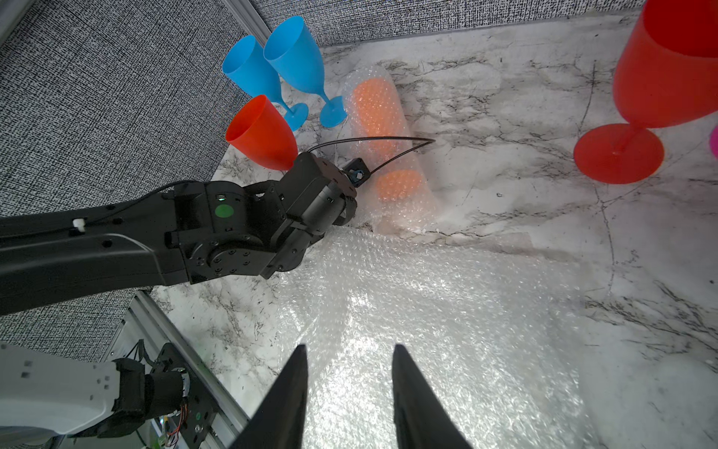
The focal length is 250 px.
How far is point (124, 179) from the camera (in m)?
0.58
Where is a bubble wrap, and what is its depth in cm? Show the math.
Position in the image: (472, 307)
Endpoints: (277, 337), (571, 339)
Apparent span = √((571 − 277)² + (339 − 337)²) = 294 px
Physical span ≈ 38.9 cm
Depth = focal length × physical span ÷ apparent span = 250 × 38.9 ÷ 294 = 33.1 cm
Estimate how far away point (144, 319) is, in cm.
60.2
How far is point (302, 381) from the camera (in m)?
0.08
